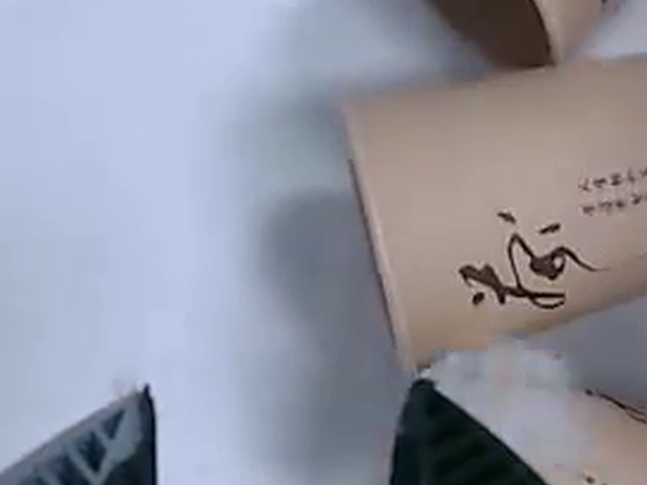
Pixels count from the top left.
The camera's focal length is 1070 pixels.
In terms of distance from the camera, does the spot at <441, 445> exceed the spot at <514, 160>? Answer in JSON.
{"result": false}
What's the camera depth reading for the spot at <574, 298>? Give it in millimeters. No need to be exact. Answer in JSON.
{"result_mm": 237}
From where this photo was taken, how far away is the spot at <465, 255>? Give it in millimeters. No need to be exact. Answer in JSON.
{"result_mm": 228}
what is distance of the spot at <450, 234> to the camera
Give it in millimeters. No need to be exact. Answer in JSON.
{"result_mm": 228}
